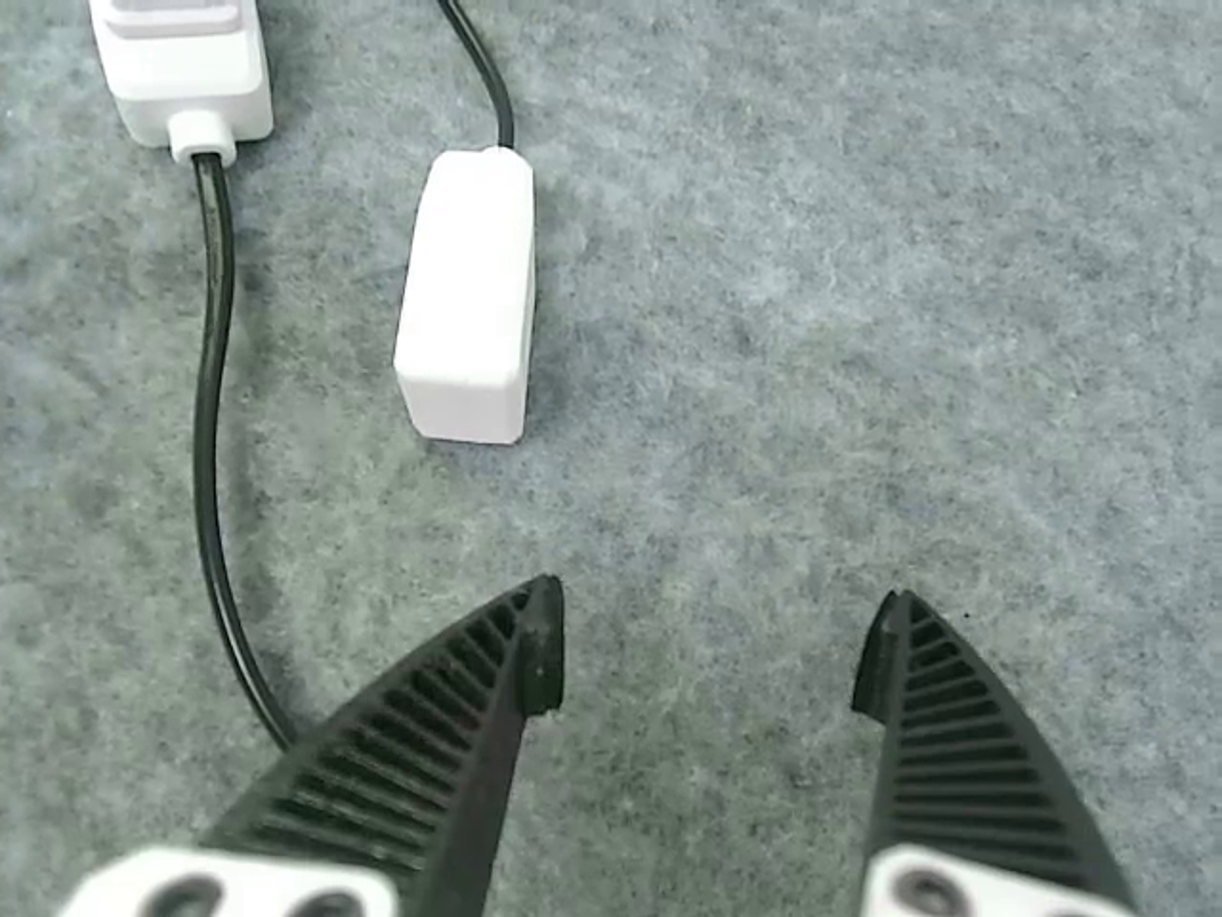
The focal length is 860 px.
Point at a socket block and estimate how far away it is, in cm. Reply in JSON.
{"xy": [468, 295], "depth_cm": 15.3}
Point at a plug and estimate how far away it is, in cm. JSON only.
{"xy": [182, 65], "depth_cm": 16.9}
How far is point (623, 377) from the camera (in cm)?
18.5
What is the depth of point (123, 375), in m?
0.16
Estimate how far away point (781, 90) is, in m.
0.23
